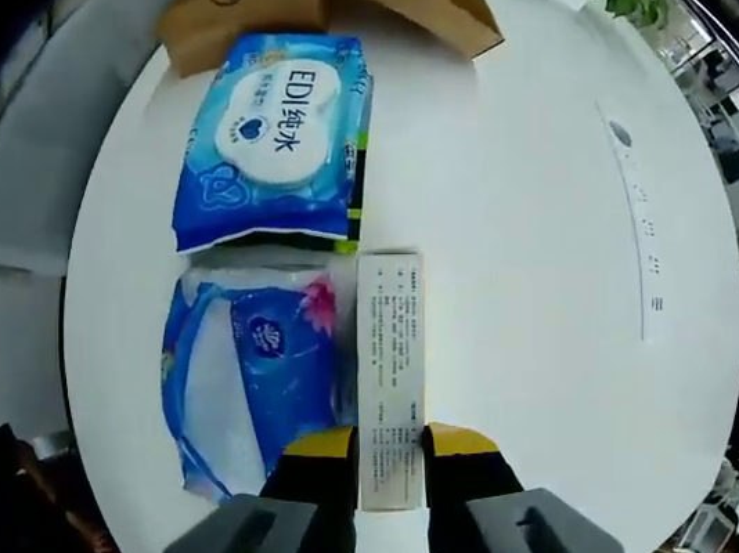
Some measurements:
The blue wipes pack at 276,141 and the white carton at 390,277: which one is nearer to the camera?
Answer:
The white carton, it seems.
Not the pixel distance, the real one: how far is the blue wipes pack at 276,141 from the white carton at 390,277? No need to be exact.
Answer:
approx 0.11 meters
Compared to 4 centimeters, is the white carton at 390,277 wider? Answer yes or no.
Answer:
no
